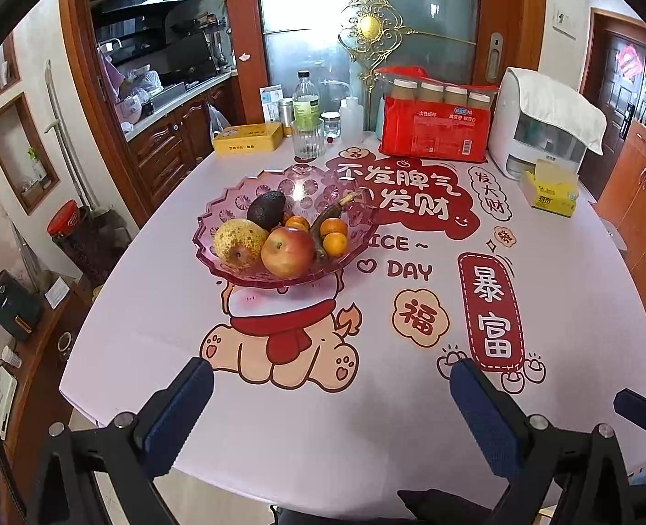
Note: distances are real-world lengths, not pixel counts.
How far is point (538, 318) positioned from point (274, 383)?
40.1cm

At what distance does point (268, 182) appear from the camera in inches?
19.81

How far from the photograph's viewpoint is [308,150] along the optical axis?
0.665 metres

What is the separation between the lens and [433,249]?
445mm

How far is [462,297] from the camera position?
37.9 cm

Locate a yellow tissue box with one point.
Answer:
(550, 190)

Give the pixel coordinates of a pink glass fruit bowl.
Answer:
[220,208]

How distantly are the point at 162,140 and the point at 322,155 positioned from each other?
48.64 inches

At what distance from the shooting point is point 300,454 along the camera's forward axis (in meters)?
0.255

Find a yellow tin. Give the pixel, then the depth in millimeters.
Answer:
(248, 137), 690 millimeters

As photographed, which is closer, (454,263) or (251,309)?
(251,309)

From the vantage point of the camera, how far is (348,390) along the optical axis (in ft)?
0.995

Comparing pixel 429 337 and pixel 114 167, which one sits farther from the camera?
pixel 114 167

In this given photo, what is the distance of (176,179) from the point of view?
153.5cm

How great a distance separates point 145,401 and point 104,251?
1324 millimetres

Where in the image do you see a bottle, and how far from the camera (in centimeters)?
(306, 98), 66.8 centimeters

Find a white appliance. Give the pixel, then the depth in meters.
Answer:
(546, 126), 0.462 meters

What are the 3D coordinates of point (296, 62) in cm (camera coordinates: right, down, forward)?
(-8.0, -59.6, 68.3)

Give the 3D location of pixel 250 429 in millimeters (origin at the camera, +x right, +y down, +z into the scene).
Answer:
(-85, 190, 275)

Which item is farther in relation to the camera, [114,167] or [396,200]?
[114,167]

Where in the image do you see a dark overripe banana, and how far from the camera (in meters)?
[317, 226], 0.429 meters

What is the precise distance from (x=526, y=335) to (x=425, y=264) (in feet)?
0.647

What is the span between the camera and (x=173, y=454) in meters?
0.067
